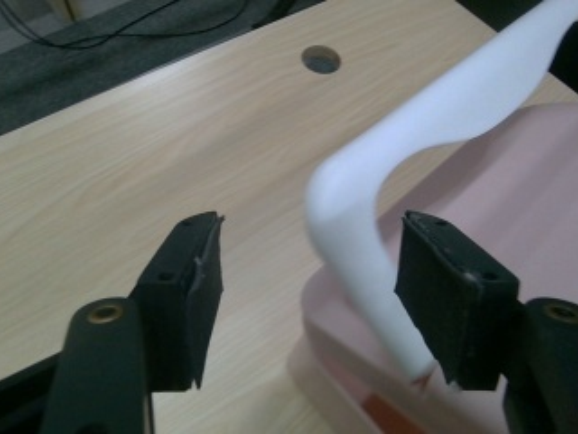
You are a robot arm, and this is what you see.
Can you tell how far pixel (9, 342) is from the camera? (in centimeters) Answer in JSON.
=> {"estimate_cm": 30}
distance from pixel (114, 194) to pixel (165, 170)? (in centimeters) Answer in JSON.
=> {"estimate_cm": 5}
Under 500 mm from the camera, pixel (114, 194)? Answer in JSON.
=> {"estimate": true}
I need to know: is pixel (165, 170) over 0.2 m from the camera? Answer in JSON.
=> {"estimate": true}
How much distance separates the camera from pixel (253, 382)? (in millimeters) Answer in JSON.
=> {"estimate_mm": 309}
